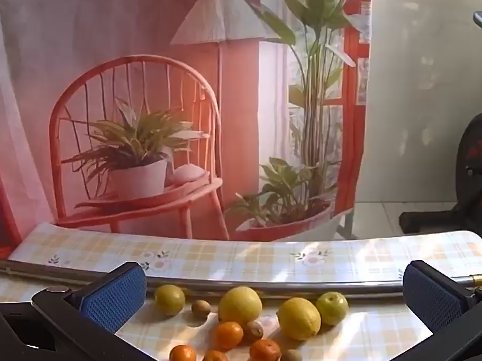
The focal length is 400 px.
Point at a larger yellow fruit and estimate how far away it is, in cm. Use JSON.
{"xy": [299, 321], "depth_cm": 48.7}
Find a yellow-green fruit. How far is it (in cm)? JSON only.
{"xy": [170, 299], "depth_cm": 52.9}
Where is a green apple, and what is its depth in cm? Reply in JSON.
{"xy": [332, 304], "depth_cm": 51.7}
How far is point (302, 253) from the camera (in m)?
0.686
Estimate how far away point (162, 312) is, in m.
0.547
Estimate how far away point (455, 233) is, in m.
0.718
